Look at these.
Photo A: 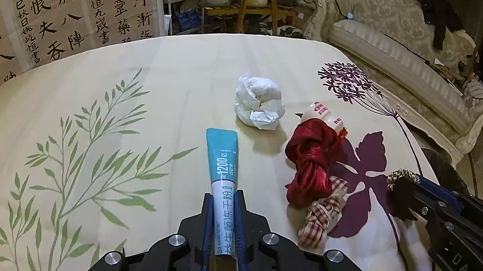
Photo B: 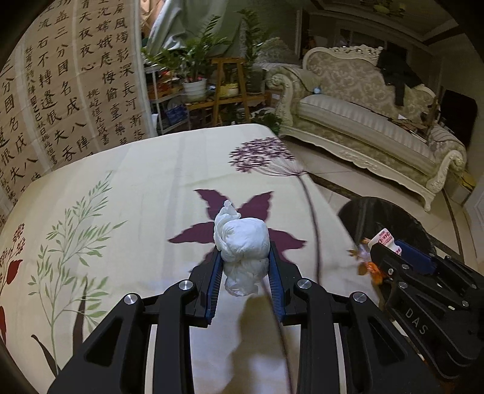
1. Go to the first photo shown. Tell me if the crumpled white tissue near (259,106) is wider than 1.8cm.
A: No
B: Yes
B
